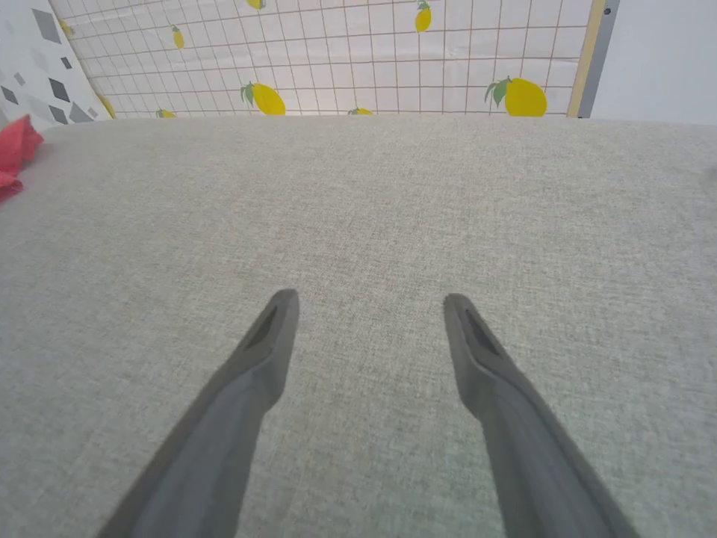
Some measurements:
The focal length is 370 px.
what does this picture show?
two grey gripper fingers over a mostly bare grey fabric-like surface, with a lemon-print grid backdrop behind it and a bit of something pinkish-red at the left edge.
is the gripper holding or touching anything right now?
no, its two fingers are open with nothing between them.
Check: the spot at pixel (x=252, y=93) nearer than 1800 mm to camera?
Yes.
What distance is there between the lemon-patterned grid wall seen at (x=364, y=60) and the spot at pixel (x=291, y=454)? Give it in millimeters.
Around 824 mm.
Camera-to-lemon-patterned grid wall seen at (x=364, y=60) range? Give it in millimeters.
Around 770 mm.
